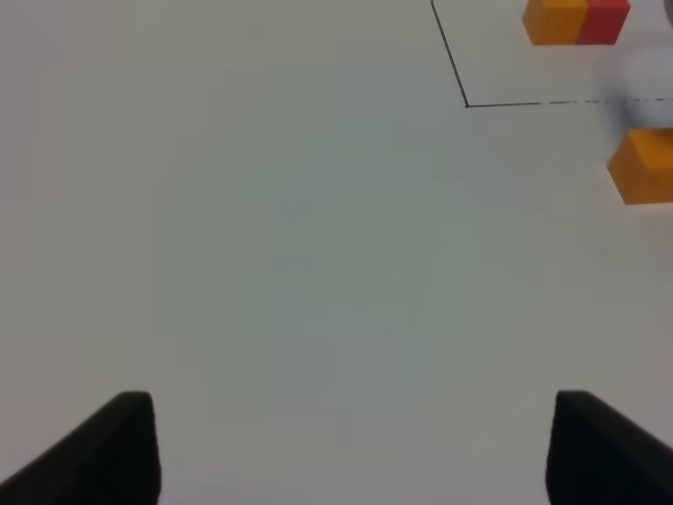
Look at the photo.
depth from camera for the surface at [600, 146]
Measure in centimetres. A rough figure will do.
Roughly 49 cm from the viewpoint.
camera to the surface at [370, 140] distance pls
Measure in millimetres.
Approximately 492 mm.
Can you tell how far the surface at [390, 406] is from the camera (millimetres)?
359 mm or so.
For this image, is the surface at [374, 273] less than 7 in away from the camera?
No
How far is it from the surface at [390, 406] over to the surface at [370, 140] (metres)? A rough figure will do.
It comes to 0.22 m.
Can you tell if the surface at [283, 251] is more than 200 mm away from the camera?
Yes
